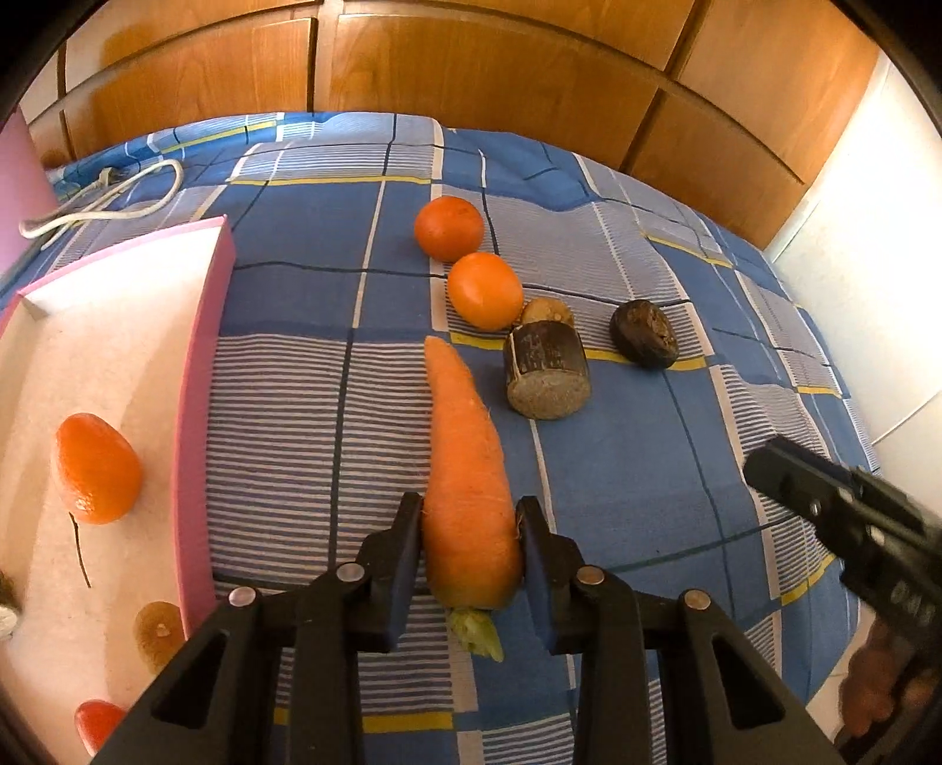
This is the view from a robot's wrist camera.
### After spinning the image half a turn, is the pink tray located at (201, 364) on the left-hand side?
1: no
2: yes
1

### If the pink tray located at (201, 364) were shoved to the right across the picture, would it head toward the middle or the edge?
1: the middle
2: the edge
1

